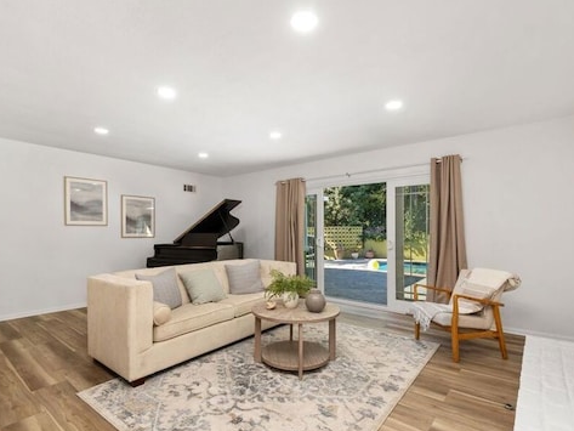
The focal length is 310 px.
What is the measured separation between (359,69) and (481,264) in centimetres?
297

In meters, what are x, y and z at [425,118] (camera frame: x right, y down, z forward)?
(1.52, -1.06, 3.44)

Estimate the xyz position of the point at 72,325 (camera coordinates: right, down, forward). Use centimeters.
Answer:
(-273, 141, 377)

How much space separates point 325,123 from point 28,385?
3.67 metres

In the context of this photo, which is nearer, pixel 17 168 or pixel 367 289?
pixel 17 168

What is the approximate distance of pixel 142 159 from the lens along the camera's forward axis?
5254 mm

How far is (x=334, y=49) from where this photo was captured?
2117 mm

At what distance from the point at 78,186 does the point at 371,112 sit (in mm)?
4430

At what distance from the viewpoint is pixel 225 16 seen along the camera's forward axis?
70.1 inches

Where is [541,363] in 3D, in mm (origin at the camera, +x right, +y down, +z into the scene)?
(1610, 941, 1933)

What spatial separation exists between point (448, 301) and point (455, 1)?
331 centimetres

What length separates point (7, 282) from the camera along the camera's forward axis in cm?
402

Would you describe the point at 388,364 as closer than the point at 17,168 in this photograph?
Yes

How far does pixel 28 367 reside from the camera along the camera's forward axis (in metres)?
2.61

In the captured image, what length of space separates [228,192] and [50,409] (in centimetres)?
525

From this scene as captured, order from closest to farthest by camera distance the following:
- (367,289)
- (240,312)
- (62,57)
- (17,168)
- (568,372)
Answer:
(568,372)
(62,57)
(240,312)
(17,168)
(367,289)

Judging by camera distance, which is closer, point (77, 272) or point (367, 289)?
point (77, 272)

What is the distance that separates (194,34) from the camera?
6.36 ft

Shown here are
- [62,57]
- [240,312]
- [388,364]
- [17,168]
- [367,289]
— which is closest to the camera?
[62,57]

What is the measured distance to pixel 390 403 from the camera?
83.4 inches

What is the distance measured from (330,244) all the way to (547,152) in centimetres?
321

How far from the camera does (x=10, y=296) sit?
4.04 m

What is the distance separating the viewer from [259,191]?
629cm
